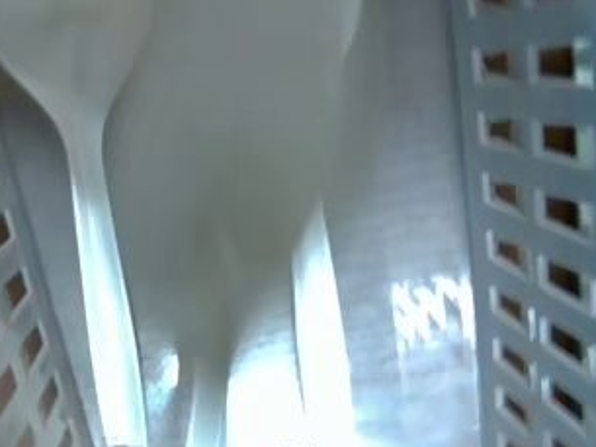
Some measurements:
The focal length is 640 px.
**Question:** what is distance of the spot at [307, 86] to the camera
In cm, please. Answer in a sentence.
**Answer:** From the viewpoint of this photo, the spot at [307, 86] is 14.4 cm away.

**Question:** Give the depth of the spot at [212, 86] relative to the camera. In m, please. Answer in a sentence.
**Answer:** The spot at [212, 86] has a depth from the camera of 0.138 m.

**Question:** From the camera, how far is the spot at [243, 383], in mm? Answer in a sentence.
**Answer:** The distance from the camera to the spot at [243, 383] is 158 mm.

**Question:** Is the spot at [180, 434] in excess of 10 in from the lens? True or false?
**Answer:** False

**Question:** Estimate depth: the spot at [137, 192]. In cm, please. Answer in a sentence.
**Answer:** The estimated depth of the spot at [137, 192] from the camera is 14.0 cm.

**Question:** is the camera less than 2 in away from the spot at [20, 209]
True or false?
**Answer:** False

